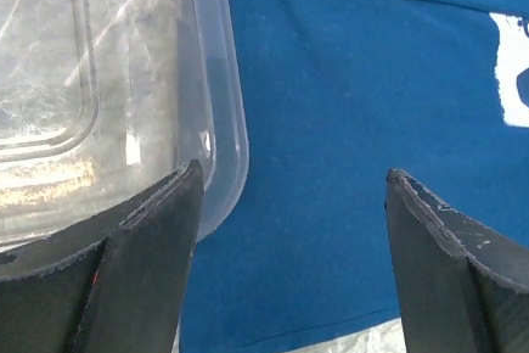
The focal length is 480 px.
**I'd like the distance from the camera to the blue cloth seen at (415, 38). Give it in cm.**
37.3

**How far do the fingertips need to slide left or right to match up with the blue cloth seen at (415, 38), in cm?**
8.4 to the right

